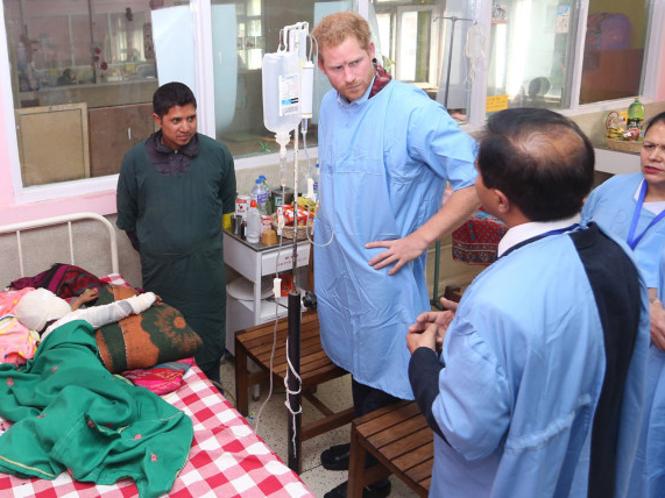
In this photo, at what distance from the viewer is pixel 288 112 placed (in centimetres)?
189

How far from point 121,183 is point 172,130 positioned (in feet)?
1.09

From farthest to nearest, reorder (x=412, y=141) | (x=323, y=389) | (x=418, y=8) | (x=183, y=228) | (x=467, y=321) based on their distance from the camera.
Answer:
(x=418, y=8) → (x=323, y=389) → (x=183, y=228) → (x=412, y=141) → (x=467, y=321)

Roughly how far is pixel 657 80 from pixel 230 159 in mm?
4167

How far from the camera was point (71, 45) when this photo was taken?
2992 millimetres

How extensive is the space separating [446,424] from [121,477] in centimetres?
96

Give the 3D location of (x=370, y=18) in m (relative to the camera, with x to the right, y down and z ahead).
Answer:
(0.23, -1.37, 3.92)

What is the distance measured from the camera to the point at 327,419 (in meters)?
2.64

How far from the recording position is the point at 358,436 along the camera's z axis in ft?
7.38

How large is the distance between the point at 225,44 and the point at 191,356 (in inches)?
69.1

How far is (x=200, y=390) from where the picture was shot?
2.22 meters

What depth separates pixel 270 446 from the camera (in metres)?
2.91

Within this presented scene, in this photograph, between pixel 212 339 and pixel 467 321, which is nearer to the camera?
pixel 467 321

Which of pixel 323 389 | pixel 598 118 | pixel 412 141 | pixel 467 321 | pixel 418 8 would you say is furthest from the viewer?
pixel 598 118

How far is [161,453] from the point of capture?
1.82 meters

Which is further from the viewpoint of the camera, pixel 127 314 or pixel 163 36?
pixel 163 36

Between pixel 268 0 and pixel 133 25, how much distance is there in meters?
0.78

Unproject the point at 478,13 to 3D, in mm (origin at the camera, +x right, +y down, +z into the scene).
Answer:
(942, -1529, 4317)

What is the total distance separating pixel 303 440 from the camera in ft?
8.90

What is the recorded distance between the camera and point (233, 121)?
358 centimetres

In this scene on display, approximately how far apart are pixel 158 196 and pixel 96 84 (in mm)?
763

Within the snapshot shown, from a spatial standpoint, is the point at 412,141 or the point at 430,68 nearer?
the point at 412,141

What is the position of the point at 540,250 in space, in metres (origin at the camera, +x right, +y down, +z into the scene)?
(0.39, 0.00, 1.26)
